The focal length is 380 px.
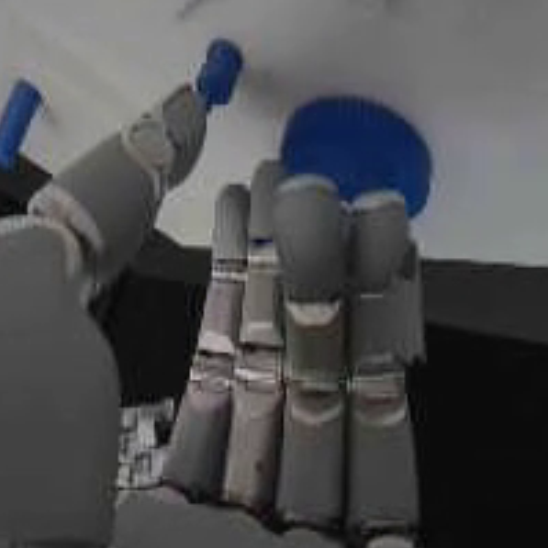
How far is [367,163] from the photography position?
13.3cm

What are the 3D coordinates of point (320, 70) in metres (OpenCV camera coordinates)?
(0.019, -0.056, 0.128)

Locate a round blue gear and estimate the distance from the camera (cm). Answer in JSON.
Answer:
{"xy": [359, 150], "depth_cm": 13.2}

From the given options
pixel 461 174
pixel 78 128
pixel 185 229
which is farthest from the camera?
pixel 185 229

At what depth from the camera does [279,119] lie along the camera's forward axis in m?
0.160

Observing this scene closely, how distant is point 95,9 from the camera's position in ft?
0.402

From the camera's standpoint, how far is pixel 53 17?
12.9 cm

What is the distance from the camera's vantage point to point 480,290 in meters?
0.233

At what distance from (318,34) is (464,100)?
0.051 metres

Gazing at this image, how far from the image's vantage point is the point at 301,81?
0.136 metres

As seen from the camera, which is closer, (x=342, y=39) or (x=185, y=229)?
(x=342, y=39)

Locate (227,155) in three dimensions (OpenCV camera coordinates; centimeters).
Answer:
(-2.4, -5.1, 20.0)

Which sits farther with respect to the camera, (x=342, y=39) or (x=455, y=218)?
(x=455, y=218)

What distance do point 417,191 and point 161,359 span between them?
3.255ft

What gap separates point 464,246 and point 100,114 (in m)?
0.196

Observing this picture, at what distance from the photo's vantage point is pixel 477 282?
0.744 feet

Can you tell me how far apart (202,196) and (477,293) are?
19.4cm

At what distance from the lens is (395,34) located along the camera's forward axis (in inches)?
4.16
